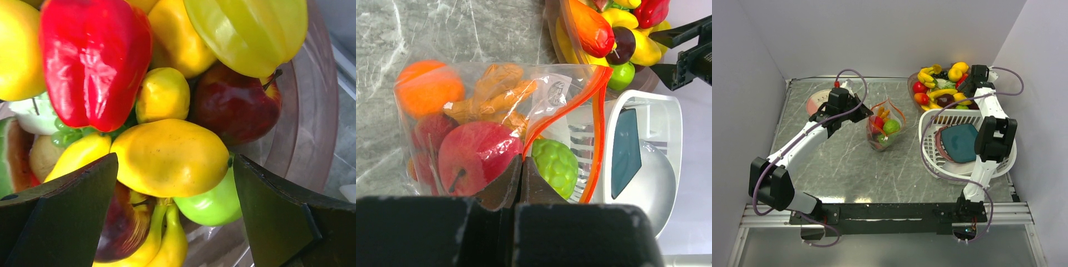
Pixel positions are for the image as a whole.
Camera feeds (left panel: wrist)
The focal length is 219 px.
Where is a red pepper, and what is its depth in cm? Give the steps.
Position in the image: (94, 61)
Edges: (42, 66), (148, 66)
Size in pixels = 148 − 42 = 106 px
True size ≈ 6.6 cm
Distance from the camera = focal length × true size / size in pixels = 219 × 6.6 / 106 = 13.6 cm
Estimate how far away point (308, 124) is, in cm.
14.7
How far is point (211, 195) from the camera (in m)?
0.185
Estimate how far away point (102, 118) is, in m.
0.150
